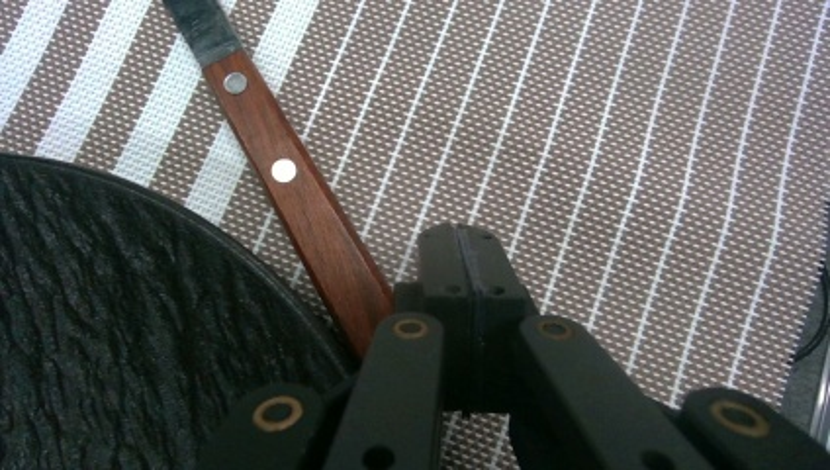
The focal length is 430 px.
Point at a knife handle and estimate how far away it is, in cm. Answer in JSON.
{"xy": [347, 279], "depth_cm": 10.4}
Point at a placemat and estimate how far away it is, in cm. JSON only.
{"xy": [599, 128], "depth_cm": 12.0}
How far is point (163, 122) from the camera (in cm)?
11.9
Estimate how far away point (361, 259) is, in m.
0.11
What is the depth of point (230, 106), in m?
0.11
